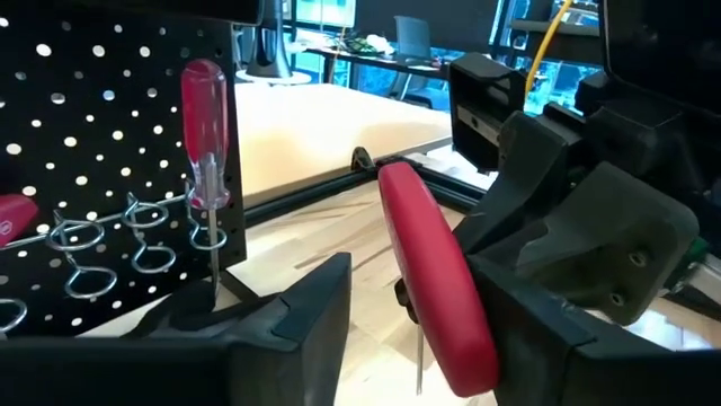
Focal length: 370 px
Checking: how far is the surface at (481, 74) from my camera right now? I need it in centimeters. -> approx. 16.3 centimetres
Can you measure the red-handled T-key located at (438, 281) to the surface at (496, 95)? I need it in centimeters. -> approx. 11.7 centimetres
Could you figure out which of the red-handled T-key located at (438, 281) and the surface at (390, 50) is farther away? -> the surface at (390, 50)
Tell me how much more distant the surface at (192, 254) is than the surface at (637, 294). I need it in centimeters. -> approx. 19.4 centimetres
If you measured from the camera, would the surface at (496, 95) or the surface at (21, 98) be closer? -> the surface at (496, 95)
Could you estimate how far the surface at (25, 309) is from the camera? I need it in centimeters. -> approx. 22.0 centimetres
